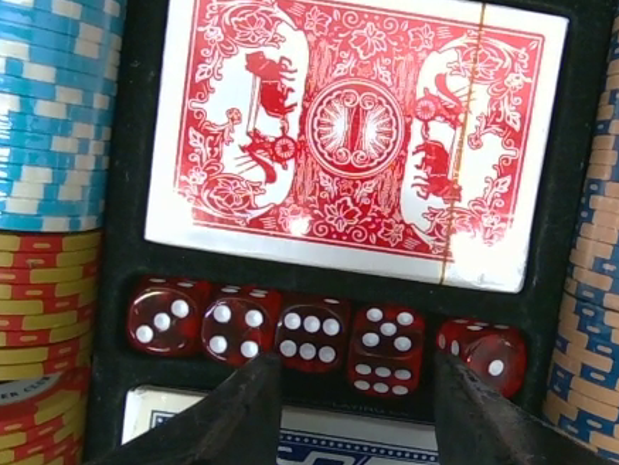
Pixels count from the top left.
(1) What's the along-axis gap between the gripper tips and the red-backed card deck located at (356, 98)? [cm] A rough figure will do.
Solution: 4 centimetres.
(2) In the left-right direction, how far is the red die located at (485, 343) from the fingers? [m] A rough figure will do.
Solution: Right by 0.03 metres.
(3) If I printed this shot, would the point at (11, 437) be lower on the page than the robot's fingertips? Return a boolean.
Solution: True.
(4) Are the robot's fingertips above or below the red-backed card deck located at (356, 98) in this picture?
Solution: Below.
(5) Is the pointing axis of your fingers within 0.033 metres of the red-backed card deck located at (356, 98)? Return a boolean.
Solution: False
